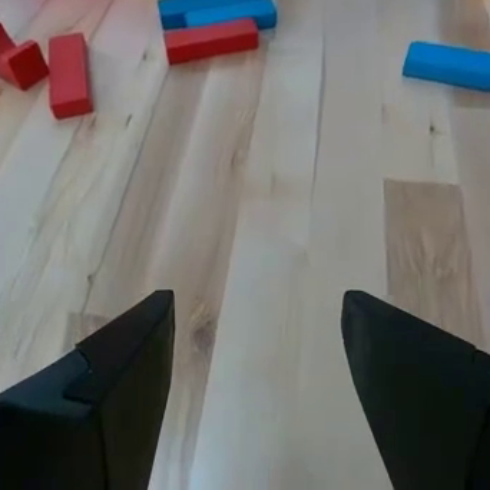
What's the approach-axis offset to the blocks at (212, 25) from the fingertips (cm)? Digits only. 32.2
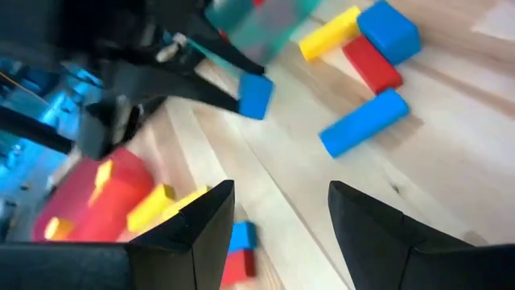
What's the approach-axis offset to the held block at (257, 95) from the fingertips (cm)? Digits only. 6.1
